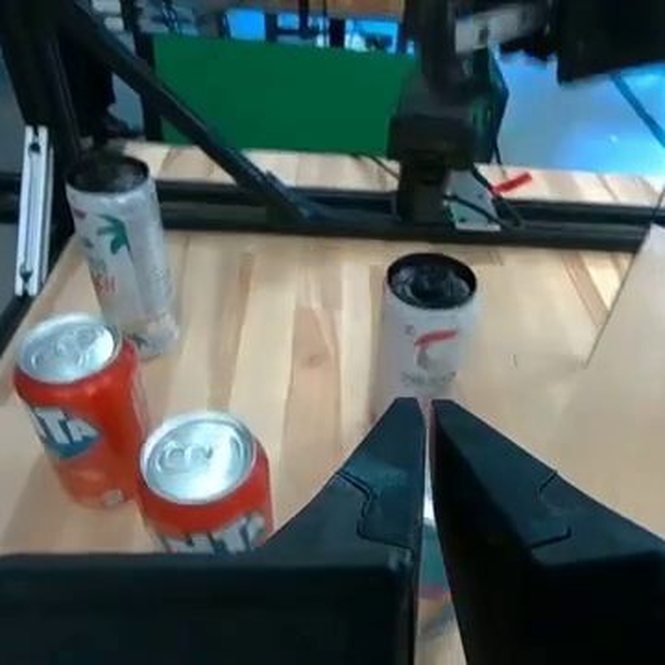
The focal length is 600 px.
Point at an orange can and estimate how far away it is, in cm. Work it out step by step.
Pixel: (205, 499)
Opposite edges: (141, 483), (268, 483)
Size in the image = 268 − 141 = 127 px
Physical size ≈ 5.8 cm
Distance from the camera = focal length × physical size ÷ size in the image = 600 × 5.8 ÷ 127 = 27.4 cm
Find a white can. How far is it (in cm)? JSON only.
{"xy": [111, 183], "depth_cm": 40.3}
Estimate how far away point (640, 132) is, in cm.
307.0
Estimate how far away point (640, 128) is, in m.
3.11
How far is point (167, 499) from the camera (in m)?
0.27
